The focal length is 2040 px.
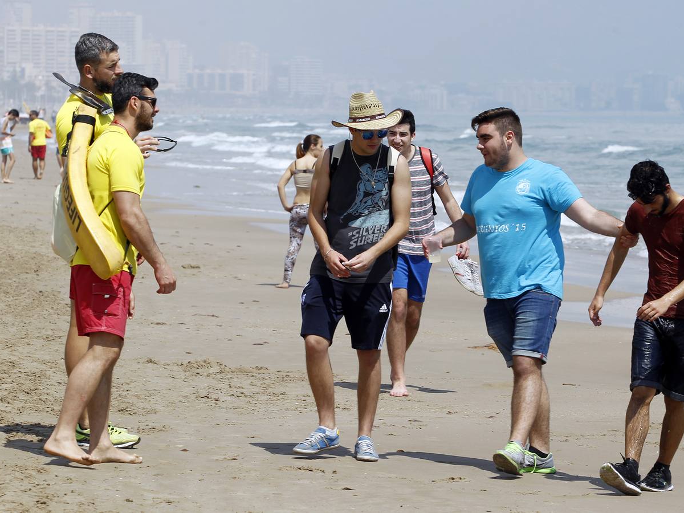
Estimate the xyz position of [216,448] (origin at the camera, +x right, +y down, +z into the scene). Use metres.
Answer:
(-0.62, 0.96, 10.17)

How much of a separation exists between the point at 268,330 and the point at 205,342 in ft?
4.88

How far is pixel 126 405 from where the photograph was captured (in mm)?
12036

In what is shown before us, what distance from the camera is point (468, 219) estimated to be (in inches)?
423

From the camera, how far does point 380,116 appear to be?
10014 mm

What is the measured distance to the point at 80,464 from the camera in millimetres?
9065

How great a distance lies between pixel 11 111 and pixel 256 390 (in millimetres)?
34294

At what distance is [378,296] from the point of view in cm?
1012

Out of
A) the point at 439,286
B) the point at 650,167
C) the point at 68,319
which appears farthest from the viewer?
the point at 439,286

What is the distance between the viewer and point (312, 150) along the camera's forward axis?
68.8 ft

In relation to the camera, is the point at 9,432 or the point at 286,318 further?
the point at 286,318

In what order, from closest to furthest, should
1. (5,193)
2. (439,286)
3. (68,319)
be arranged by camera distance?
(68,319), (439,286), (5,193)

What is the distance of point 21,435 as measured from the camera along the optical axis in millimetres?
10134

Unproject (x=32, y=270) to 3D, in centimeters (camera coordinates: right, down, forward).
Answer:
(-328, 15, 2175)

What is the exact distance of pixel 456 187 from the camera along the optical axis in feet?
179

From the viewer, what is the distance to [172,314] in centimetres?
1854

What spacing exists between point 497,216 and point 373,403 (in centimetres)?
116

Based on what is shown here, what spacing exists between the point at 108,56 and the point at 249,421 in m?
2.73

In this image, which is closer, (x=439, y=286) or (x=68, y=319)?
(x=68, y=319)

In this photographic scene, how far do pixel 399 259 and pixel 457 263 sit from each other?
0.51m

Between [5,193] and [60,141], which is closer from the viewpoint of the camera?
[60,141]

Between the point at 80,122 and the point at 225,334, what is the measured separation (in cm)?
780

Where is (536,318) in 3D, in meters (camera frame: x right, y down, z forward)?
(0.93, 0.30, 9.79)
